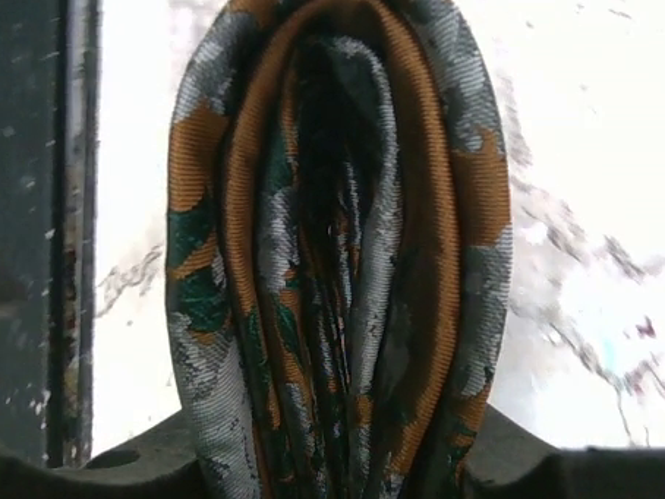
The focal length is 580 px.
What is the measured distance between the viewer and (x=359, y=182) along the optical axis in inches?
3.23

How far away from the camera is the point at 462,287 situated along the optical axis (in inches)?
2.58

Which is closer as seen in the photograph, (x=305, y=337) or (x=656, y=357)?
(x=305, y=337)

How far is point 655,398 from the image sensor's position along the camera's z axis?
0.17 metres

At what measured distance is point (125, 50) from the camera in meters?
0.25

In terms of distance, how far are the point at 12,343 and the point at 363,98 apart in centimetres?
24.1

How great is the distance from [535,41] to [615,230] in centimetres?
7.0

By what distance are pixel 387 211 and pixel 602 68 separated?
0.15 metres

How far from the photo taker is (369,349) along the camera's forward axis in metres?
0.07

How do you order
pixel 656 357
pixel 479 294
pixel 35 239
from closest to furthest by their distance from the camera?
pixel 479 294, pixel 656 357, pixel 35 239

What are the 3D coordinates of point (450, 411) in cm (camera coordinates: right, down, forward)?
(1.4, 1.9, 6.5)

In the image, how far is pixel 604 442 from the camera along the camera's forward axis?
17.7cm

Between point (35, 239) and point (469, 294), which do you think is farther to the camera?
point (35, 239)

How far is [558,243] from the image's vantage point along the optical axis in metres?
0.19

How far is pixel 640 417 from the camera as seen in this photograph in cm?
17.4

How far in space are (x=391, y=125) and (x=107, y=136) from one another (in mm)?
206

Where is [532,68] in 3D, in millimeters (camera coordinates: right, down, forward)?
(68, -62, 194)

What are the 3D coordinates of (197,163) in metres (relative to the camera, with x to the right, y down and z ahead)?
(-0.015, -0.010, 0.066)

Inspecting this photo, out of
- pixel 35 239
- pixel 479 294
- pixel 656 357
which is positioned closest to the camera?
pixel 479 294

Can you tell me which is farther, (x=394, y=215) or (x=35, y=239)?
(x=35, y=239)

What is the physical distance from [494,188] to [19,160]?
253 mm

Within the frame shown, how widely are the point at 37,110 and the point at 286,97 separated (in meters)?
0.23

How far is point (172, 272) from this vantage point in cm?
6.6
